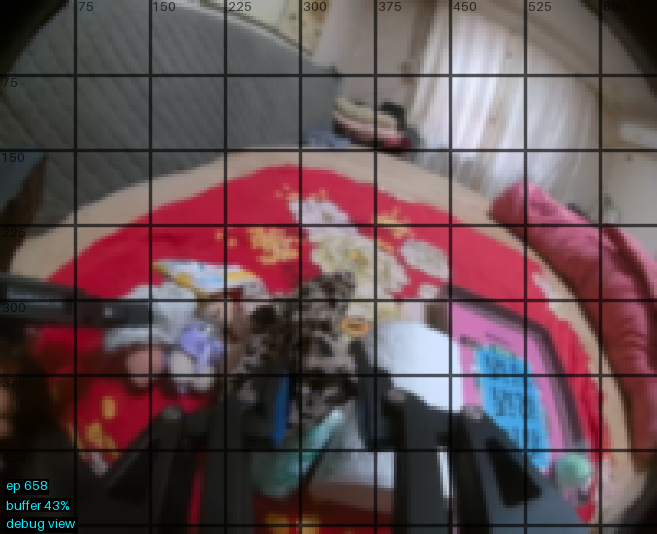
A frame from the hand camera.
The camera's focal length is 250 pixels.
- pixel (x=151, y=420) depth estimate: 13.6cm
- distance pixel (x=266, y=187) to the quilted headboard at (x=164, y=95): 42.2cm
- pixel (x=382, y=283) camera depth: 34.3cm
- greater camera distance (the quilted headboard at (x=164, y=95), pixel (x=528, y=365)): the quilted headboard at (x=164, y=95)
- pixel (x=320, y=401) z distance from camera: 8.8cm
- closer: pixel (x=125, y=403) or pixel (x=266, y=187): pixel (x=125, y=403)
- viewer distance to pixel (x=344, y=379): 8.8cm
